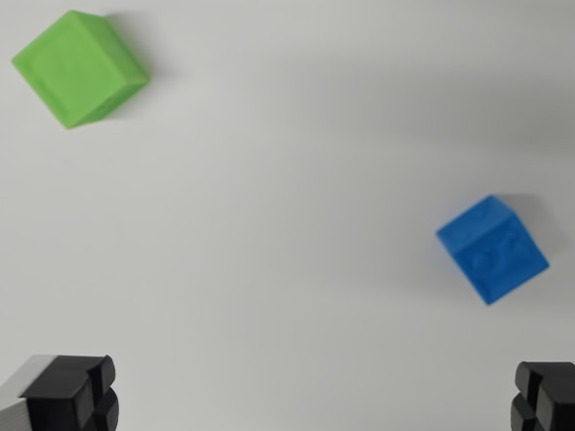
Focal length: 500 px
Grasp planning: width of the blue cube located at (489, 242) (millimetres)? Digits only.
52

